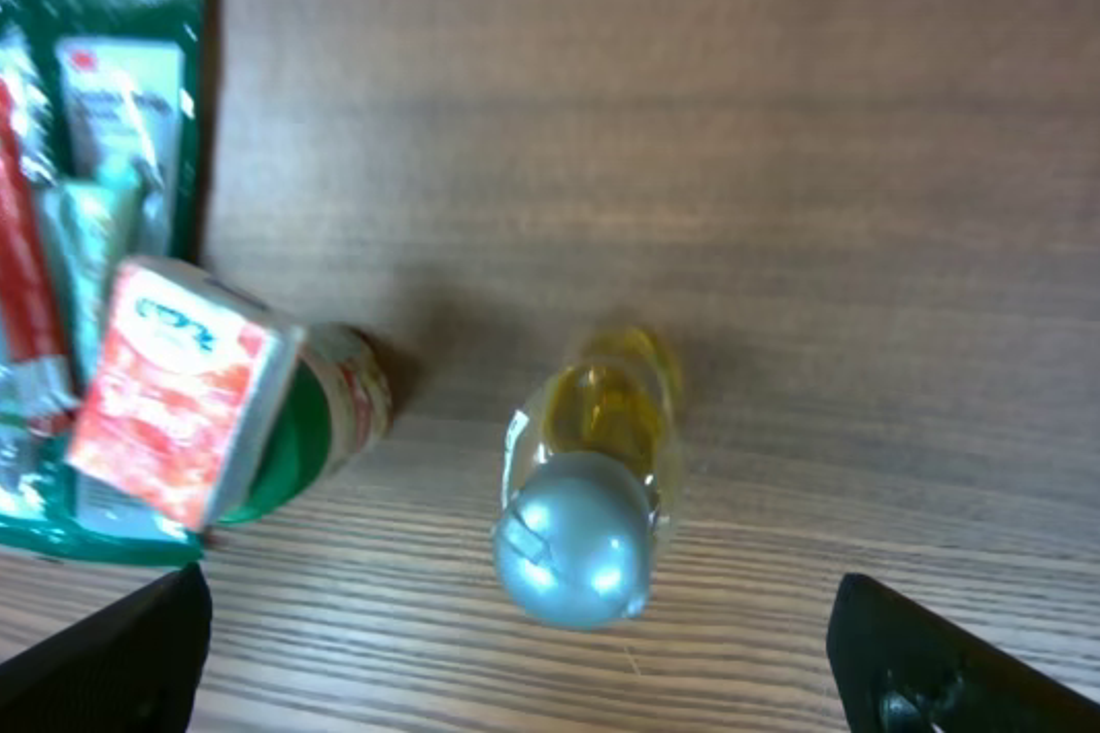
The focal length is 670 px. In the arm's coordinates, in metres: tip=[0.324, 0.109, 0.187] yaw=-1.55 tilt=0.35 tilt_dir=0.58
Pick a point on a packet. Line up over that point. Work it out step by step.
Packet: pixel (198, 361)
Where the gripper would land: (552, 521)
Error right in the image ≈ -0.117 m
Error up in the image ≈ 0.020 m
Image right, in the arm's axes = (cos(yaw), sin(yaw)) = (cos(-1.55), sin(-1.55)) = (0.021, -1.000)
Image up, in the arm's axes = (-sin(yaw), cos(yaw)) = (1.000, 0.021)
Move = error right × image right + error up × image up = -0.117 × (0.021, -1.000) + 0.020 × (1.000, 0.021) = (0.018, 0.117) m
Goal = tip + move = (0.324, 0.109) + (0.018, 0.117) = (0.342, 0.226) m
Length of the move = √(0.018² + 0.117²) = 0.118 m
Already lined up (within 0.02 m)? 0.118 ≥ 0.02, so no
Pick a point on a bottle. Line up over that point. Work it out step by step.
Bottle: pixel (592, 472)
Where the gripper would land: (552, 521)
Error right in the image ≈ 0.006 m
Error up in the image ≈ 0.008 m
Image right, in the arm's axes = (cos(yaw), sin(yaw)) = (cos(-1.55), sin(-1.55)) = (0.021, -1.000)
Image up, in the arm's axes = (-sin(yaw), cos(yaw)) = (1.000, 0.021)
Move = error right × image right + error up × image up = 0.006 × (0.021, -1.000) + 0.008 × (1.000, 0.021) = (0.008, -0.006) m
Goal = tip + move = (0.324, 0.109) + (0.008, -0.006) = (0.332, 0.103) m
Length of the move = √(0.008² + (-0.006)²) = 0.010 m
Already lined up (within 0.02 m)? 0.010 < 0.02, so yes
